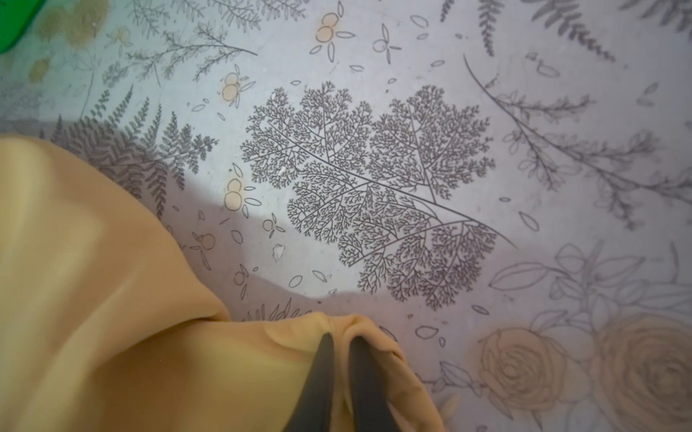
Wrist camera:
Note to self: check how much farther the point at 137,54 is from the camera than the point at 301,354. 62 millimetres.
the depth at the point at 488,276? 98 millimetres.
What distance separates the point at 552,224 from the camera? 95 millimetres.
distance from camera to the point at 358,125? 120 millimetres.
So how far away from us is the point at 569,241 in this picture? 93 millimetres.
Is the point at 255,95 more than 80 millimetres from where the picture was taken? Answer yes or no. Yes.
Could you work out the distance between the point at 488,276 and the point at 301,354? 83 millimetres.
